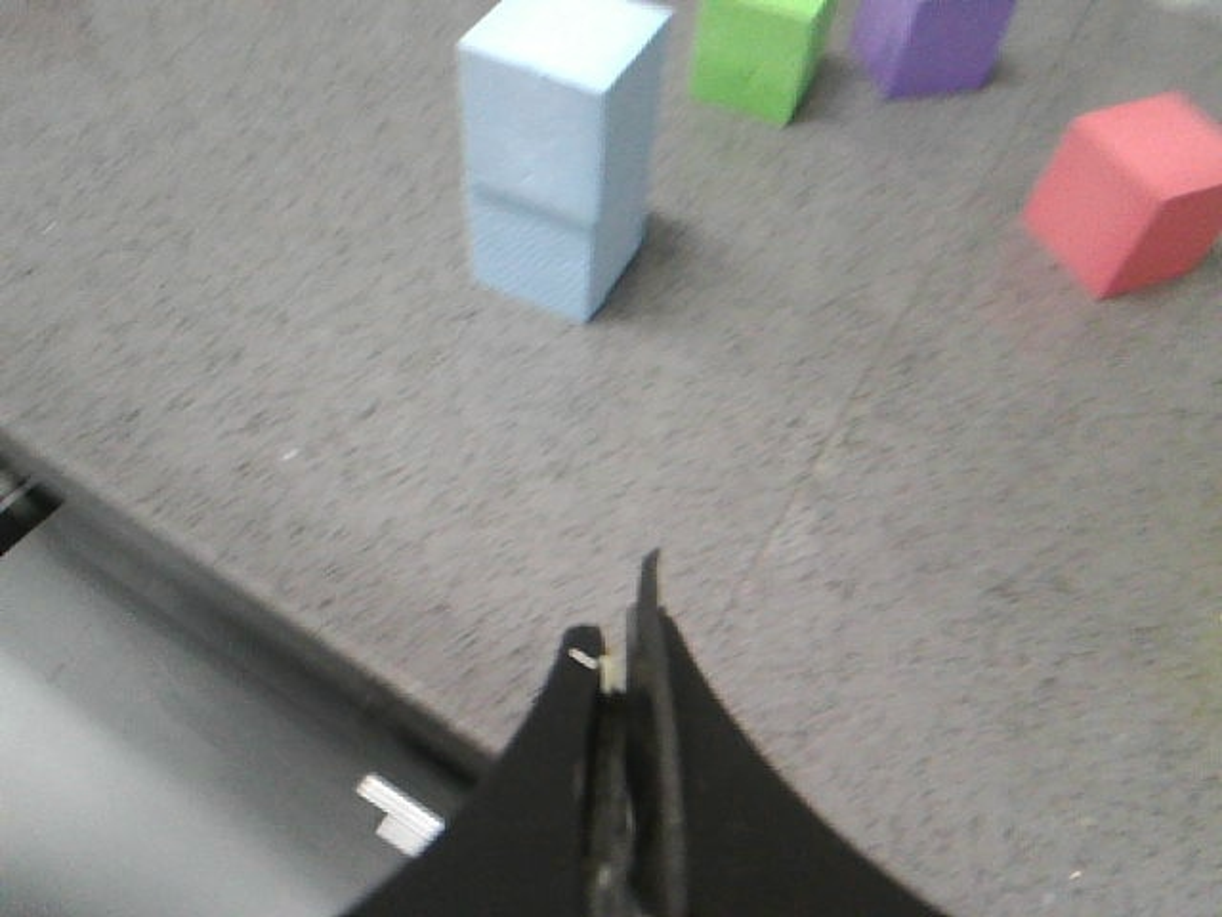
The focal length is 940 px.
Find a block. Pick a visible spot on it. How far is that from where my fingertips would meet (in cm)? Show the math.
Where the fingertips would meet: at (629, 694), depth ≈ 11.7 cm
Block: at (1127, 199), depth ≈ 42.0 cm
Forward = object depth - fingertip depth = 42.0 - 11.7 = 30.3 cm
Right of the fingertips ≈ 22.8 cm
Down from the fingertips ≈ -13.7 cm
Distance = √(forward² + right² + down²) = √(30.3² + 22.8² + (-13.7)²) = 40.3 cm
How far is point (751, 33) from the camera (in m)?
0.487
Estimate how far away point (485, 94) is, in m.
0.349
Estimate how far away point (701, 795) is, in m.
0.076
